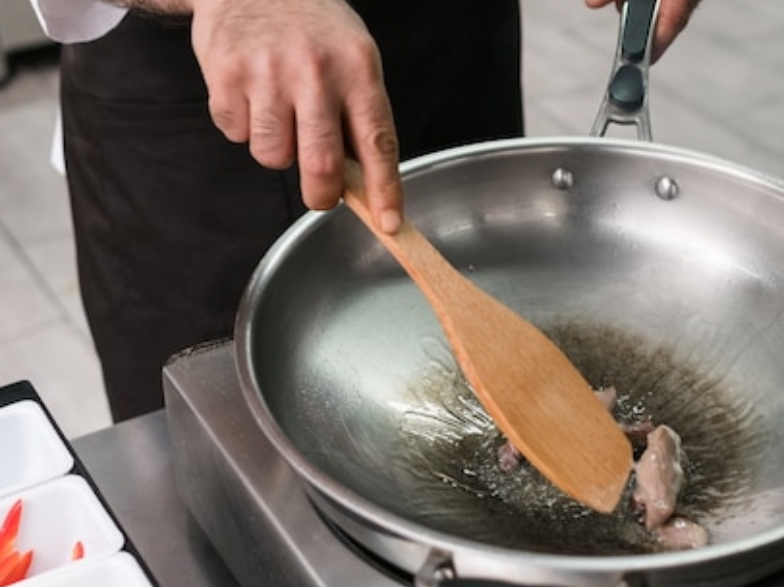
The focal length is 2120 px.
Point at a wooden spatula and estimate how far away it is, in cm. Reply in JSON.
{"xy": [514, 373], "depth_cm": 115.8}
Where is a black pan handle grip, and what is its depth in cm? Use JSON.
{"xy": [640, 12], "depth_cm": 136.1}
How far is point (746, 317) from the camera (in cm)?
125.4
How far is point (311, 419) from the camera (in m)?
1.161
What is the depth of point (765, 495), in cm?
113.9
